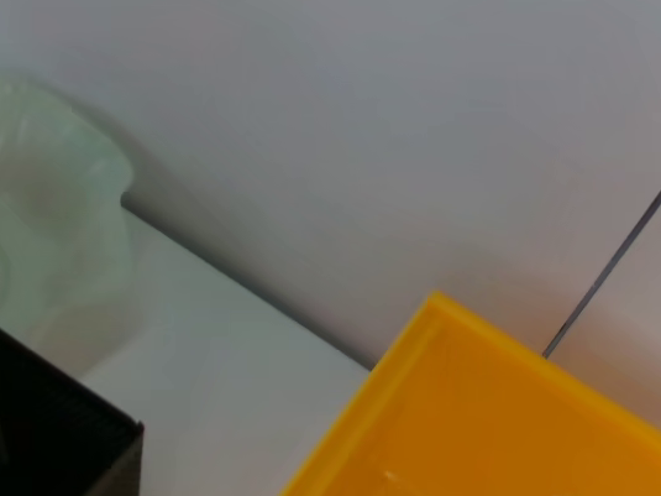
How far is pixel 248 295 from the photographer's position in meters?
0.43

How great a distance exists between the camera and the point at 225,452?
360 millimetres

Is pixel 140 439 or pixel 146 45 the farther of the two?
pixel 146 45

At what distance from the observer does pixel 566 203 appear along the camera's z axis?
0.955 feet

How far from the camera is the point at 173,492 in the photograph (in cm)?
34.2

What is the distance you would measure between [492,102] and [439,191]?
0.05 metres

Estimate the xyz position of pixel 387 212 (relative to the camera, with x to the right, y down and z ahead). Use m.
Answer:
(0.027, -0.017, 0.348)

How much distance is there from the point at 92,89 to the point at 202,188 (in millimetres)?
82

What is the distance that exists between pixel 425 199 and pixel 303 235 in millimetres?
84

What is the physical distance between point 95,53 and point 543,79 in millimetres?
245

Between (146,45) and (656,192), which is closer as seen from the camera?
(656,192)

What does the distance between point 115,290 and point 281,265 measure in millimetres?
88

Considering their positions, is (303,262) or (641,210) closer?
(641,210)

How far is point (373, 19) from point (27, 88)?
0.741ft

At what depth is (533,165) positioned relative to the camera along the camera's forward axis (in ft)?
0.95

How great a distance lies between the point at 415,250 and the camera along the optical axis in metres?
0.35

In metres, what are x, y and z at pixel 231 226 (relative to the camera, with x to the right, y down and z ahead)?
(-0.055, -0.012, 0.419)

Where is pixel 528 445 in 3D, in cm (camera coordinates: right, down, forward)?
(8.6, 8.6, 32.2)

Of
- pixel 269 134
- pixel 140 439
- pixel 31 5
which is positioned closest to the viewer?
pixel 140 439

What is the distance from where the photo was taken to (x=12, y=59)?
0.45 metres

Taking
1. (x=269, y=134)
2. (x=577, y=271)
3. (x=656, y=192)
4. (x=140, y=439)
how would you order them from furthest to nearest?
(x=269, y=134), (x=577, y=271), (x=656, y=192), (x=140, y=439)

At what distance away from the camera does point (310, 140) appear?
352 millimetres

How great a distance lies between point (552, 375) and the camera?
29.7 cm
